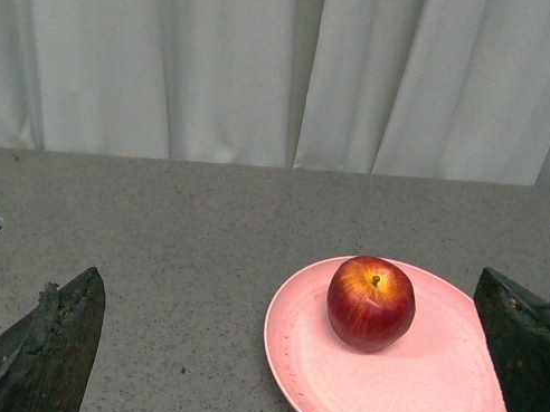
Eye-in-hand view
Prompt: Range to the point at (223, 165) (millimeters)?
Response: 712 millimeters.

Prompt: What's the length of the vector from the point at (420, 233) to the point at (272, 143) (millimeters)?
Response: 254 millimeters.

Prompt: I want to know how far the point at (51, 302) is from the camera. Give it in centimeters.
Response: 8.1 centimeters.

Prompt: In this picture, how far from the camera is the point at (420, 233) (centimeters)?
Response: 60.9 centimeters.

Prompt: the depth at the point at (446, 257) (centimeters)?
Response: 57.1 centimeters.

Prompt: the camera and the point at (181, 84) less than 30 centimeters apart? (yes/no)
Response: No.

